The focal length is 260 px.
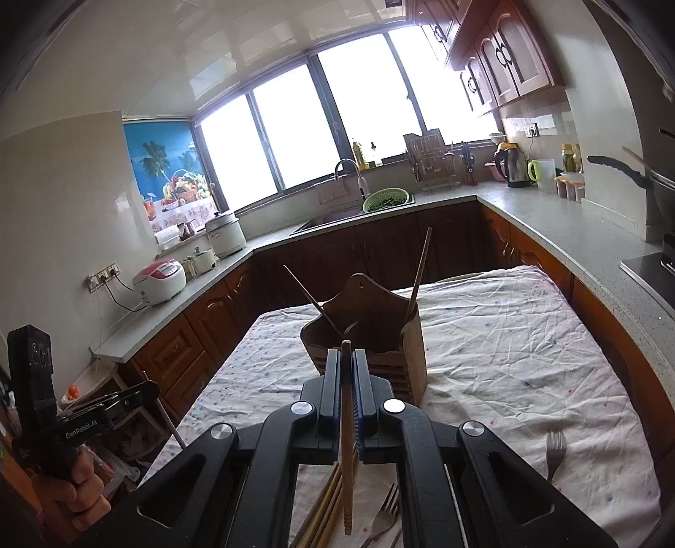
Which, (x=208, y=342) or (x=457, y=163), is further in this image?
(x=457, y=163)

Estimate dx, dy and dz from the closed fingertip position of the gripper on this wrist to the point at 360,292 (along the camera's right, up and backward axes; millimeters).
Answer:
(22, 33, -215)

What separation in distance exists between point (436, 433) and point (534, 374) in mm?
344

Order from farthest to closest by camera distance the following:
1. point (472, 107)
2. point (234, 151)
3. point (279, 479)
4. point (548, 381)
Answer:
point (234, 151) > point (472, 107) > point (548, 381) > point (279, 479)

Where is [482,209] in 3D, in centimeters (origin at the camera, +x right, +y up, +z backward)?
(71.1, 40.8, -114.7)

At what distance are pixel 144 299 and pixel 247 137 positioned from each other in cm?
171.9

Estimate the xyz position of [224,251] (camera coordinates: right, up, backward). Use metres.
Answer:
(-0.859, 0.276, -1.734)

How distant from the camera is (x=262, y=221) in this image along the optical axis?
2.21 meters

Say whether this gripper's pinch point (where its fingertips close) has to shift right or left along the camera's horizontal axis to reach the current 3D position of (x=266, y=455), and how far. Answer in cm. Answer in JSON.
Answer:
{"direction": "left", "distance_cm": 2.1}

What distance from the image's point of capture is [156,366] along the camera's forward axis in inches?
34.42

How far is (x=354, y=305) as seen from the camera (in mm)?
356

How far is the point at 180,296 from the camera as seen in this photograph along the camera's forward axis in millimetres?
1212

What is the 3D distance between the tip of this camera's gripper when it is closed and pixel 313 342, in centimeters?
23.3

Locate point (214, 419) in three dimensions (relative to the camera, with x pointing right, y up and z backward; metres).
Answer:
(-0.248, -0.250, -0.410)

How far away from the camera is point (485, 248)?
124.8 cm

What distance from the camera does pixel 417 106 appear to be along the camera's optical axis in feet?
5.27

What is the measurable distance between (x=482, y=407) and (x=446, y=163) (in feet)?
5.30

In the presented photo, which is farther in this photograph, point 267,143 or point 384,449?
point 267,143

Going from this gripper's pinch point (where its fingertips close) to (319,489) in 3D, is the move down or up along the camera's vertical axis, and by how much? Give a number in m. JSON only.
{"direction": "down", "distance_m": 0.213}

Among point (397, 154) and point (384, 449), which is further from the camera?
point (397, 154)

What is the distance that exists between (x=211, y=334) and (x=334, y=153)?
1.68 metres

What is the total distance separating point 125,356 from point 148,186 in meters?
1.49

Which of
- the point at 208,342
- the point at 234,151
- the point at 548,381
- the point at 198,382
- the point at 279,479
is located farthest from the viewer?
the point at 234,151

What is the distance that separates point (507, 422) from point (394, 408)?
0.946ft

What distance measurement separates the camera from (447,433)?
65 millimetres

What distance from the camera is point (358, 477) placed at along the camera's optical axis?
0.844ft

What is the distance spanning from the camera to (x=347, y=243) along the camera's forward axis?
4.912ft
